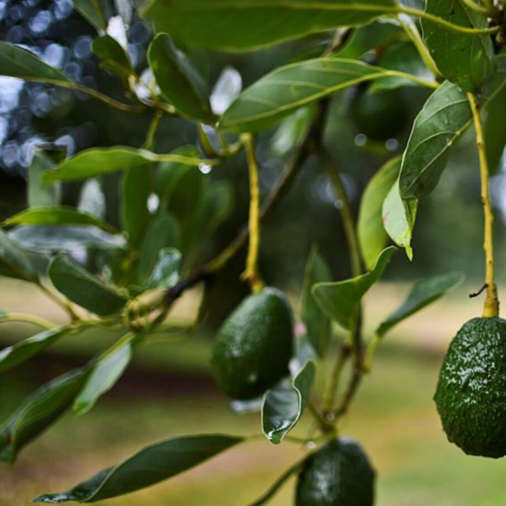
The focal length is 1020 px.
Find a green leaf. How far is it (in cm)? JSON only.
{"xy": [295, 91], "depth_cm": 76.2}
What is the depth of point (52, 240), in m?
1.004
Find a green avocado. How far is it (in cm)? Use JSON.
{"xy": [490, 389], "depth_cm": 65.7}
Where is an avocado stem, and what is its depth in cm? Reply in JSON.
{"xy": [487, 212], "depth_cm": 65.4}
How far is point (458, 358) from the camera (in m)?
0.675
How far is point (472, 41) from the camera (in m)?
0.666
